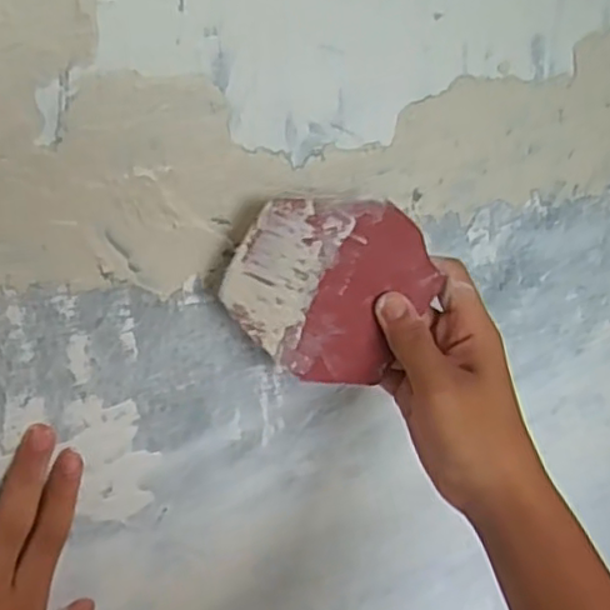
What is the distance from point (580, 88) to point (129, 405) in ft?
1.089

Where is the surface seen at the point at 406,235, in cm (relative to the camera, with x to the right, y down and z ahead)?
(5.1, -3.5, 36.8)

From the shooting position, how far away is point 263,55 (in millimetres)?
341

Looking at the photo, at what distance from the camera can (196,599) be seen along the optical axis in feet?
1.596

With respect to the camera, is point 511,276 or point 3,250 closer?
point 3,250

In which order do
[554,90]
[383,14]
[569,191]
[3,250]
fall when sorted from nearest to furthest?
1. [3,250]
2. [383,14]
3. [554,90]
4. [569,191]

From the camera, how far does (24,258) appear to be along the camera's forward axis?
1.068 feet

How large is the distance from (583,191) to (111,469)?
1.158ft

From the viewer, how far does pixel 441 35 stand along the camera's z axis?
1.273 feet

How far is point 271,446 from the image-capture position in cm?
45.4

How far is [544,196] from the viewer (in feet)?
1.599

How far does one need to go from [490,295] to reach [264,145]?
21.4 centimetres

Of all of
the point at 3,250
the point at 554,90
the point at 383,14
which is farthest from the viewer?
the point at 554,90

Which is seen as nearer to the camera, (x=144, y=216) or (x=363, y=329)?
(x=144, y=216)

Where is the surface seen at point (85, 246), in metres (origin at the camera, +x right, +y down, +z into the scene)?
(-0.098, -0.026, 0.338)

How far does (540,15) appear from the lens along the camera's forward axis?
419 mm

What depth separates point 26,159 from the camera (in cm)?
30.7

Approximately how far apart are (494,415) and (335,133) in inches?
6.42

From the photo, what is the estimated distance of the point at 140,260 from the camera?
35.5 cm

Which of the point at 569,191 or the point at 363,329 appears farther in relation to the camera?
the point at 569,191

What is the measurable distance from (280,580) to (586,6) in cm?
42.2

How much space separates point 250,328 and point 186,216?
0.063m

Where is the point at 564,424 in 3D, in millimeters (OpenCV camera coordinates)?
(218, 100, 619)
